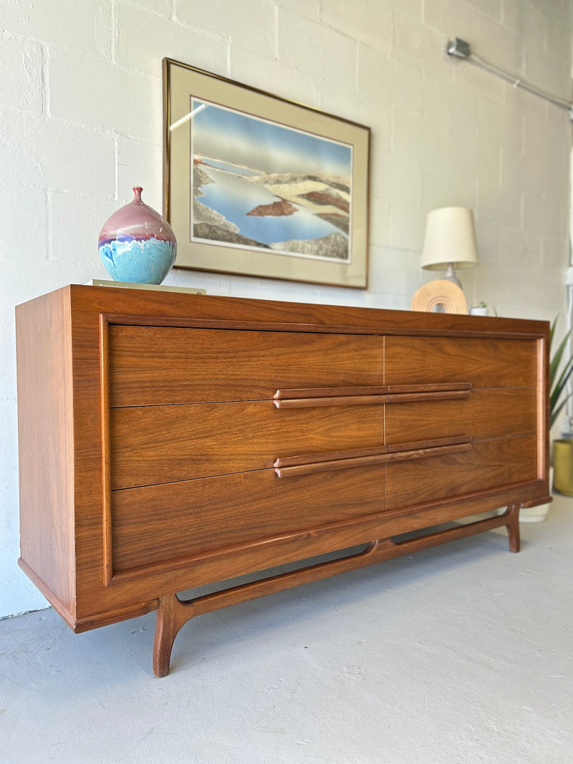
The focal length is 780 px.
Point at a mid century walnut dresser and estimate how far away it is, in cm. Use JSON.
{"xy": [258, 442], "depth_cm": 197.3}
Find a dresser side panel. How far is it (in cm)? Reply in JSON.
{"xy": [46, 445], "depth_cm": 187.7}
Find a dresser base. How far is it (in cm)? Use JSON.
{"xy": [309, 574], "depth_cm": 209.8}
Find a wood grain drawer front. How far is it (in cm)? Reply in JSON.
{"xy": [233, 511], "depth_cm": 193.1}
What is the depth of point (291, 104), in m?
2.76
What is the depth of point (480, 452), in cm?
254.7
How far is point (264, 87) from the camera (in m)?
2.70
